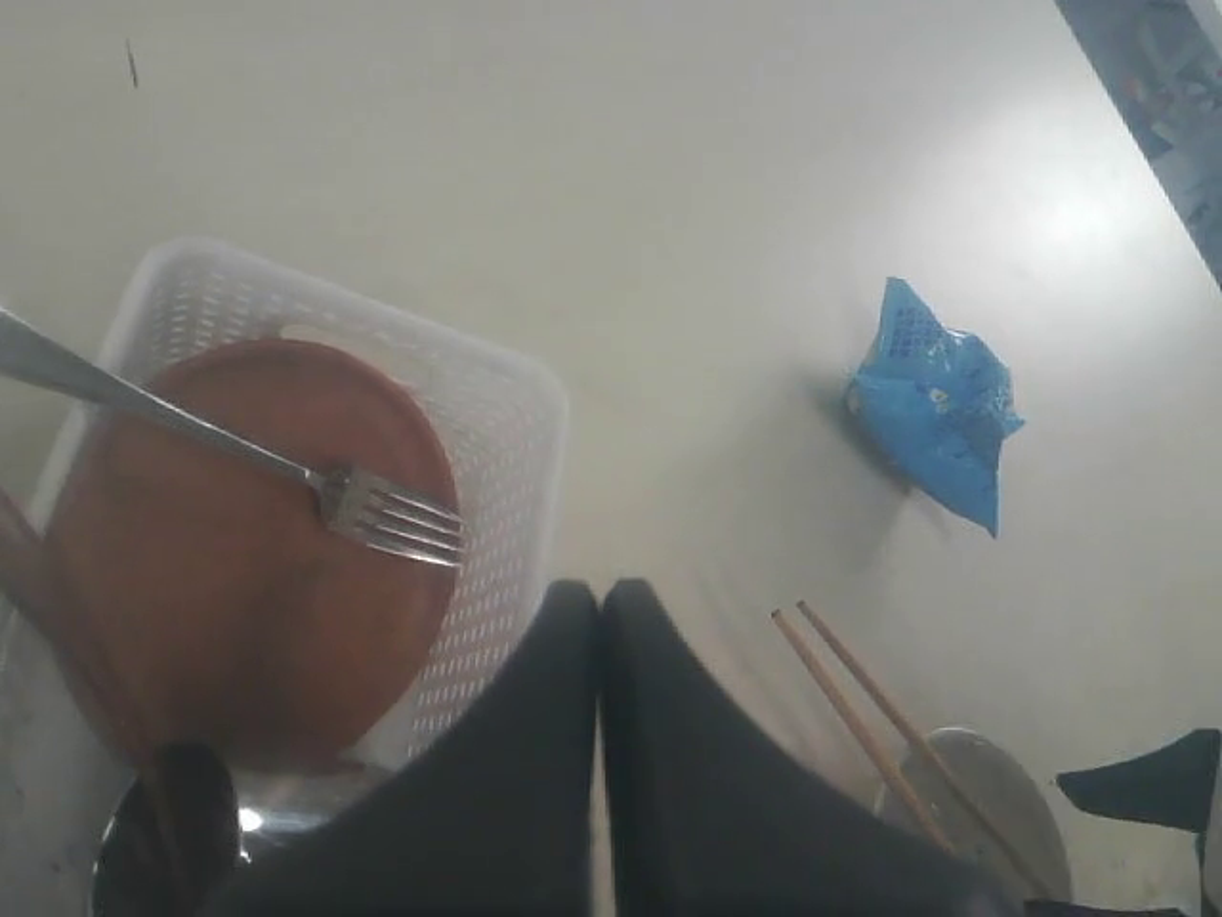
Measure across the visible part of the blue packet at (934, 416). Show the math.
Actual size ≈ 8.5 cm
Edges: (897, 465), (987, 348)
Apparent size = √((987 − 897)² + (465 − 348)²) = 148 px
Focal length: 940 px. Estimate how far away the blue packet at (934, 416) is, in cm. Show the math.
Distance = focal length × actual size ÷ apparent size = 940 × 8.5 ÷ 148 = 54.0 cm
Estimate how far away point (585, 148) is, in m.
0.517
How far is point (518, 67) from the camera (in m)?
0.512
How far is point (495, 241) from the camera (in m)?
0.466
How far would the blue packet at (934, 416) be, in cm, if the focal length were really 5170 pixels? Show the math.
Distance = focal length × actual size ÷ apparent size = 5170 × 8.5 ÷ 148 = 296.9 cm
